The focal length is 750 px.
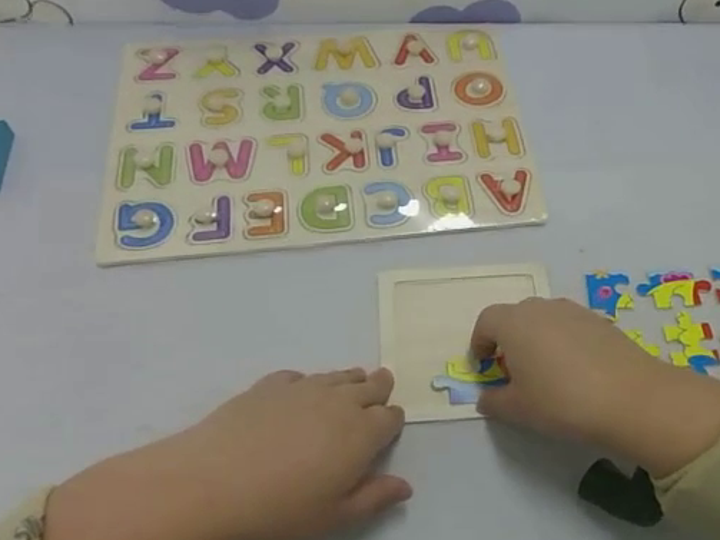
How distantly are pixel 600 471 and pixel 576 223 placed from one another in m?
0.189

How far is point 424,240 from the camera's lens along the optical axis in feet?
1.643

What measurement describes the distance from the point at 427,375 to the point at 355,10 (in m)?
0.347

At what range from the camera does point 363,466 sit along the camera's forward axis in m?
0.359

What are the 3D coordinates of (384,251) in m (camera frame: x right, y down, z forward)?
(0.017, -0.014, 0.499)

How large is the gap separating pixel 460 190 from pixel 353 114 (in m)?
0.111

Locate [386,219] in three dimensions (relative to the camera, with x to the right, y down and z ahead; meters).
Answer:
(0.018, -0.038, 0.509)

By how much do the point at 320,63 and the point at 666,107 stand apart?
27.9 centimetres

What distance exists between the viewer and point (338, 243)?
1.656 feet

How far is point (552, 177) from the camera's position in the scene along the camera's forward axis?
518 mm

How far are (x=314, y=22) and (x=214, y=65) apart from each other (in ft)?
0.314

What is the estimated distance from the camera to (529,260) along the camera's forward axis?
48.6cm

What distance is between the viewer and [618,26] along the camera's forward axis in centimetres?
60.7

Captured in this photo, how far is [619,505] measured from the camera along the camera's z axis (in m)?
0.374

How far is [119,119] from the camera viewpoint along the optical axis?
22.69 inches

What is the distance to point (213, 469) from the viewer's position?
0.316 metres

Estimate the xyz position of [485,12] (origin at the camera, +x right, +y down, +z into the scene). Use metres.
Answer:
(0.106, -0.244, 0.610)
